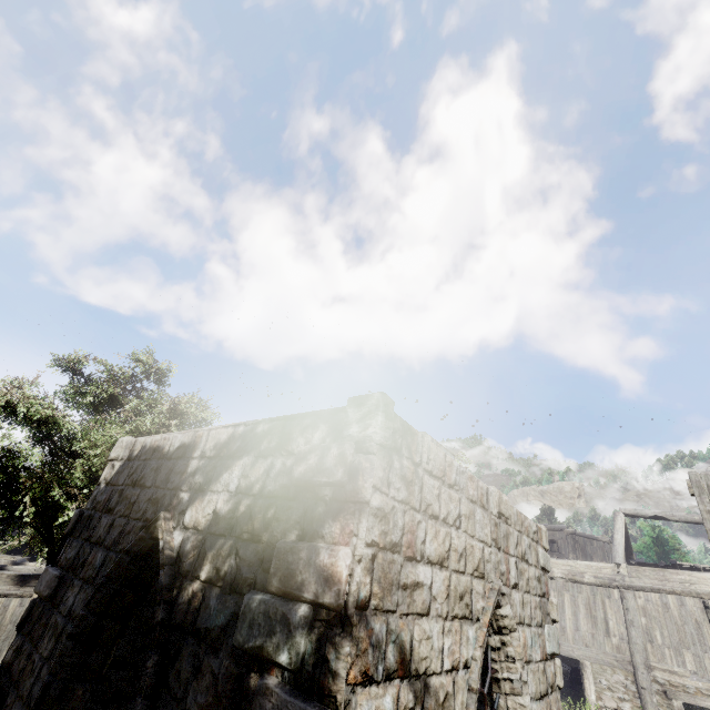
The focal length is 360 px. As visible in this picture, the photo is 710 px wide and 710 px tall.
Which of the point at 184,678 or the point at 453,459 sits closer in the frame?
the point at 184,678

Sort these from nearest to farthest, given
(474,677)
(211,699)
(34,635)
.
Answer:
1. (211,699)
2. (474,677)
3. (34,635)

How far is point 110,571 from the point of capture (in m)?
4.41

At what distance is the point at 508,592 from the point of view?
4887mm

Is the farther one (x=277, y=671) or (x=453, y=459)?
(x=453, y=459)

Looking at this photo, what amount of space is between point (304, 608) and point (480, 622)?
8.31ft

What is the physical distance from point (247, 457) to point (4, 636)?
18485 mm

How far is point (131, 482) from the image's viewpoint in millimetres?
5547

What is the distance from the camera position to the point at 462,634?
3643 mm

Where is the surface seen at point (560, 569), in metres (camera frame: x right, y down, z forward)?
(8.70, 9.08, 15.01)

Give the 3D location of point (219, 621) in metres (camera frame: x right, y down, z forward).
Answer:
(-1.19, 2.34, 3.11)

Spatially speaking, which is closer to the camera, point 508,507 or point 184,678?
point 184,678

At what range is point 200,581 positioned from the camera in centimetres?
350

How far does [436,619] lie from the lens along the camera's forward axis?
10.9ft

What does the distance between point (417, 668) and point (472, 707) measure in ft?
3.49

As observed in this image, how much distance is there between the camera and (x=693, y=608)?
12.3 meters

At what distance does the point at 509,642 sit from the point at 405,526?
2931 millimetres

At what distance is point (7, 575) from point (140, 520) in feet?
52.5

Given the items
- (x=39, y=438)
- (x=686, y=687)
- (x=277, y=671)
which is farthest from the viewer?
(x=686, y=687)

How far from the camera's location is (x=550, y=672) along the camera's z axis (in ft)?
18.4

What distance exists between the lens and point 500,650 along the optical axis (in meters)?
4.55

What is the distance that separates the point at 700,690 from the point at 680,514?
7.90 m

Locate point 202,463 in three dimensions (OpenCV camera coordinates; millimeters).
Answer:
(-1976, 1401, 4598)
